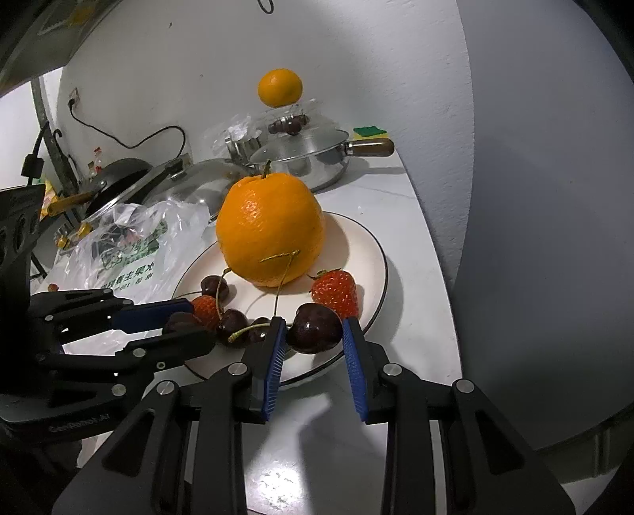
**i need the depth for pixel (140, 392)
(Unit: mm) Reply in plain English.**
Measured from the camera, pixel (140, 392) is 77 mm away.

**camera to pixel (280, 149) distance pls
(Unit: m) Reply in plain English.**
Pixel (280, 149) appears at a camera distance of 0.353 m.

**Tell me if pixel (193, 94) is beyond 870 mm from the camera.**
no

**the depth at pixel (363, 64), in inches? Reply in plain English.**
The depth of pixel (363, 64) is 17.5 in.

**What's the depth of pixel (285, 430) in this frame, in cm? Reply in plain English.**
In camera coordinates, pixel (285, 430) has a depth of 12.5 cm.

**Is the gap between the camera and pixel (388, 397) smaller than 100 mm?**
yes

